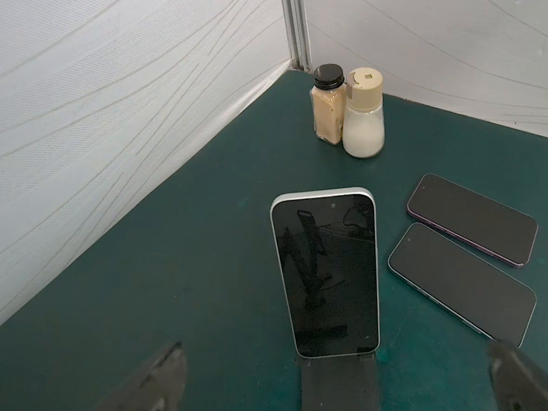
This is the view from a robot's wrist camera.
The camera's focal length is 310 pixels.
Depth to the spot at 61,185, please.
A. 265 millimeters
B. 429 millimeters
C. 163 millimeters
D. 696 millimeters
B
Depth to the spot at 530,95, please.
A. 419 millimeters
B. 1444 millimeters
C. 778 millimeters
A
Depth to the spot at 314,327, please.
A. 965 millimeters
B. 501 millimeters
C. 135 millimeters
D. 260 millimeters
D
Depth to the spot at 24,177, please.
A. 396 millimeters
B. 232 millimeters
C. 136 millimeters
A
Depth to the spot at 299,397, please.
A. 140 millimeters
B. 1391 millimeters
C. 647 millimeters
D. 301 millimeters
D
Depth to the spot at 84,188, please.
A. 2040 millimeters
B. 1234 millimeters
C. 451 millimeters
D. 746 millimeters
C
